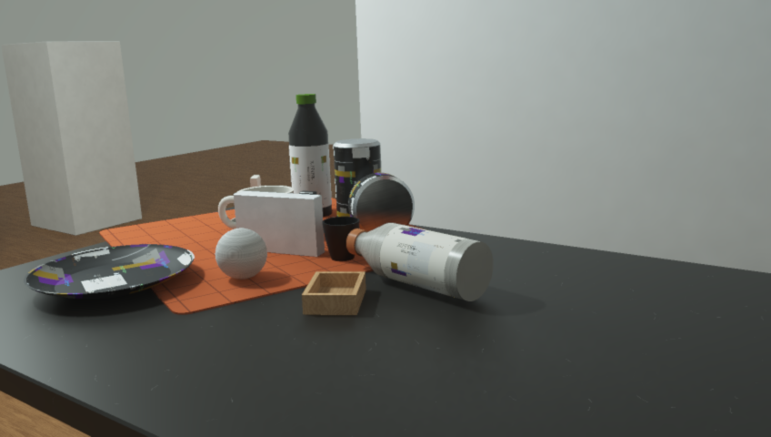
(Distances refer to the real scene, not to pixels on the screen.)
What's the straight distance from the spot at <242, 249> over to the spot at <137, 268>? 15.5 centimetres
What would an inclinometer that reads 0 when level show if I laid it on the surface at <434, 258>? 61 deg
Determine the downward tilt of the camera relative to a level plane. 14 deg
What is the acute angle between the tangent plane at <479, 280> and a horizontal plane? 90 deg
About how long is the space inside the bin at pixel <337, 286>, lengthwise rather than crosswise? 6.0 centimetres
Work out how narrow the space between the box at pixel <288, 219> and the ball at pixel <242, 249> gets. 6.5 centimetres
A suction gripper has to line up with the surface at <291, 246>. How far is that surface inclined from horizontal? 90 deg
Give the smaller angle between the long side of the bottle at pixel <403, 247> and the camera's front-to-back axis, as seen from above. 45 deg
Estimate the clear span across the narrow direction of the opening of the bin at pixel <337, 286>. 4.3 centimetres
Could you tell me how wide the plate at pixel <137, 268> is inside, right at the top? 17.2 centimetres
